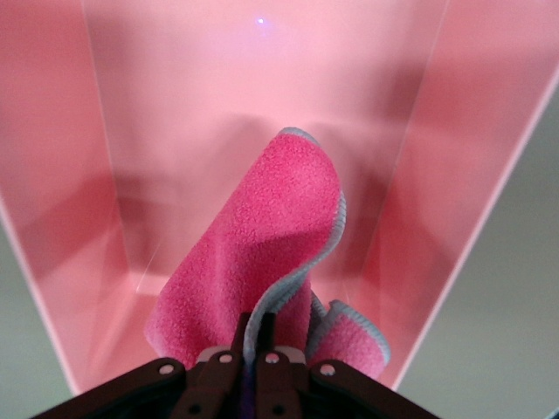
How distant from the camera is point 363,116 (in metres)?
0.242

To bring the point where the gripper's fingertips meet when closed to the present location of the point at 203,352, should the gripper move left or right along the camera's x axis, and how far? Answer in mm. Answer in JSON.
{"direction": "left", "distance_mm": 18}

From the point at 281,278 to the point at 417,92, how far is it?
0.551ft

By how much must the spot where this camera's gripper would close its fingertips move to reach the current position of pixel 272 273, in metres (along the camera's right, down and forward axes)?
(0.006, -0.029, 0.003)

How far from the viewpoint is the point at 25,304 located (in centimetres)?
33.6

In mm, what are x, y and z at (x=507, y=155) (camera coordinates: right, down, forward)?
(103, -25, 153)

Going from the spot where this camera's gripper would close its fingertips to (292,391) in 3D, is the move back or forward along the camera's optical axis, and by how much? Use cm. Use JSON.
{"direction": "back", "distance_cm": 6.9}

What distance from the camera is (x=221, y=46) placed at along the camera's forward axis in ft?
0.704

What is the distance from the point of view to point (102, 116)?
0.237m

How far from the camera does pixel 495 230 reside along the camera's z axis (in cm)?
30.0

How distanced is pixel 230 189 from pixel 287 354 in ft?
0.550

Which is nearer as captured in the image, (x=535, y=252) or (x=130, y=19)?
(x=130, y=19)

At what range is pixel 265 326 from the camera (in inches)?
5.66

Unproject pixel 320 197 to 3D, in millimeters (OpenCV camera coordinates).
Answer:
(20, -7, 172)

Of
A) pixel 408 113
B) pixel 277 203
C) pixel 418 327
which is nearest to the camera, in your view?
pixel 277 203

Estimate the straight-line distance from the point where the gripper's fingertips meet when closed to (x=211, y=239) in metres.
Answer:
0.052

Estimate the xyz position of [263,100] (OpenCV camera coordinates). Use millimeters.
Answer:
(-13, -76, 234)

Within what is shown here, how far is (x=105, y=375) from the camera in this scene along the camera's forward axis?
263mm

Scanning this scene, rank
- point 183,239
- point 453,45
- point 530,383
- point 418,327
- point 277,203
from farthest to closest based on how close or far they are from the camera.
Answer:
point 530,383 > point 183,239 > point 418,327 > point 453,45 > point 277,203

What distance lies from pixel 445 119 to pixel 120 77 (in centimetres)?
21.0

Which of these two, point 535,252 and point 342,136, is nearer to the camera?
point 342,136

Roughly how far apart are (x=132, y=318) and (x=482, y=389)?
447 millimetres

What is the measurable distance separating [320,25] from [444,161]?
113 mm

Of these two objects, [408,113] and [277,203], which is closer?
[277,203]

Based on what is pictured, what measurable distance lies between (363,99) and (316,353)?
0.556 ft

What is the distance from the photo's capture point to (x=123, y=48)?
0.214m

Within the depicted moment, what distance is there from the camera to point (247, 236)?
167 mm
